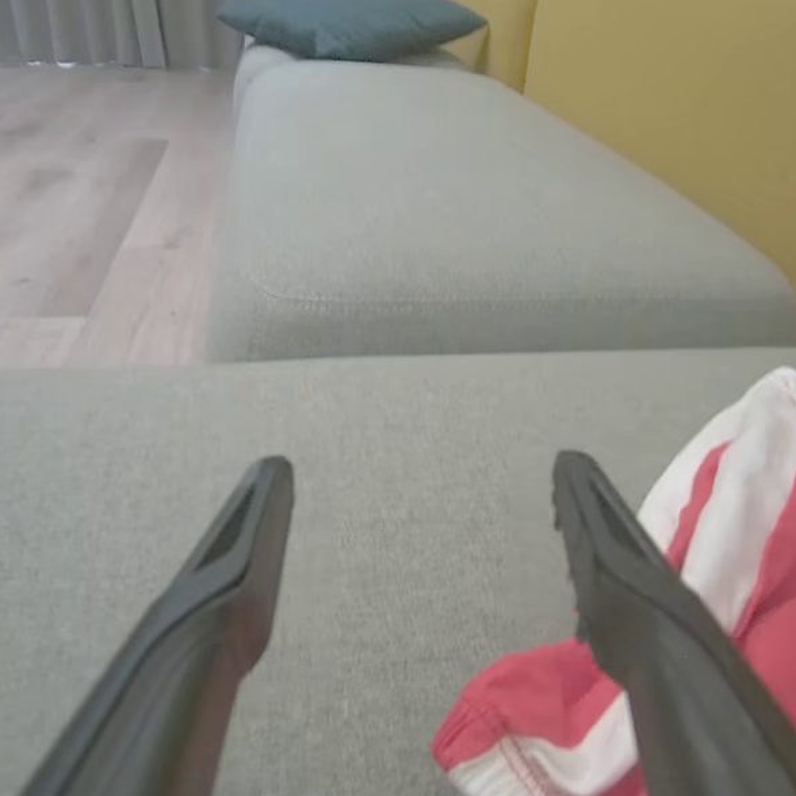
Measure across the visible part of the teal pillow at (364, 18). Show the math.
True span ≈ 62.7 cm
Endpoints: (221, 10), (483, 25)
Apparent span = √((483 − 221)² + (25 − 10)²) = 262 px
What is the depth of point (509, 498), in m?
0.279
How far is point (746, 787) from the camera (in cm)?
5.6
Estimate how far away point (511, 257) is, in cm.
58.0
